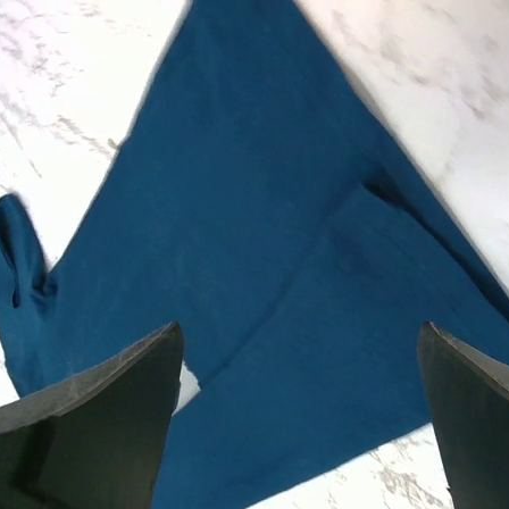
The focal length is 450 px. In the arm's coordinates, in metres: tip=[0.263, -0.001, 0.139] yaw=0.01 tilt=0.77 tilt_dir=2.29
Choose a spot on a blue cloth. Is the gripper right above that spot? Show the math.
Blue cloth: pixel (259, 216)
Going straight down, the gripper lands at: (419, 254)
Error right in the picture ≈ -0.112 m
Error up in the picture ≈ 0.010 m
Picture right, in the arm's axes = (cos(yaw), sin(yaw)) = (cos(0.01), sin(0.01)) = (1.000, 0.010)
Picture up, in the arm's axes = (-sin(yaw), cos(yaw)) = (-0.010, 1.000)
Move = error right × picture right + error up × picture up = -0.112 × (1.000, 0.010) + 0.010 × (-0.010, 1.000) = (-0.112, 0.009) m
New position = tip + move = (0.263, -0.001) + (-0.112, 0.009) = (0.151, 0.008) m
Distance to move = √((-0.112)² + 0.009²) = 0.112 m
Lined up (within 0.02 m)? 0.112 ≥ 0.02, so no
